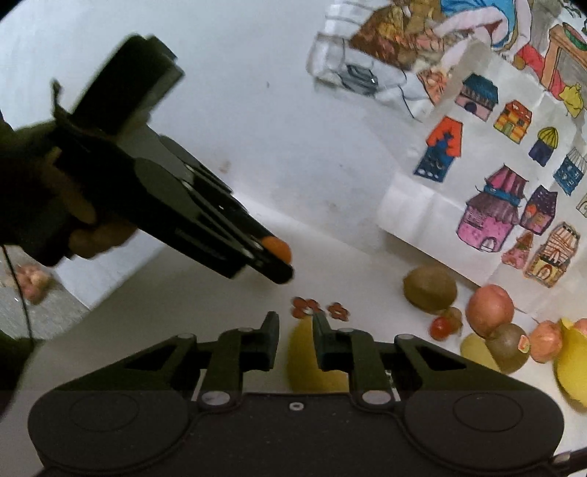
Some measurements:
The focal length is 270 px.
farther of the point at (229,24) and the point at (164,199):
the point at (229,24)
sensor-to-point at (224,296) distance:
8.6 inches
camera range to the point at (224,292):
8.7 inches
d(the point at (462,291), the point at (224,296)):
12.0 inches
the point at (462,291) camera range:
12.8 inches
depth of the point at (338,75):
9.8 inches
